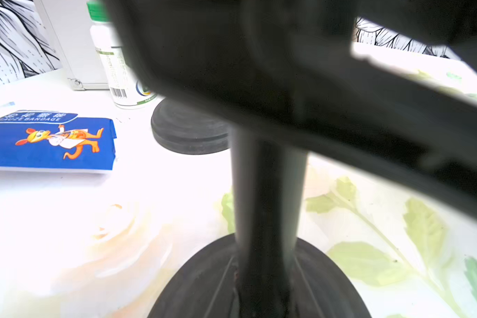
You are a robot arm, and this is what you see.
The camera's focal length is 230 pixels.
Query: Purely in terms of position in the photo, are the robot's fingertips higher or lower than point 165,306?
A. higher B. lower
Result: A.
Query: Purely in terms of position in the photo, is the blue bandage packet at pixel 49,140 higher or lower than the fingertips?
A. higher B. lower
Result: A.
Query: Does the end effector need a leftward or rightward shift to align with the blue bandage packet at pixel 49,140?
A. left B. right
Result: A.
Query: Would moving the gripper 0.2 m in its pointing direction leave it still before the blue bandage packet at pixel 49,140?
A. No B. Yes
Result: A.
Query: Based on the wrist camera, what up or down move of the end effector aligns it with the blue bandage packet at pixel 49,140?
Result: Up: 0.002 m.
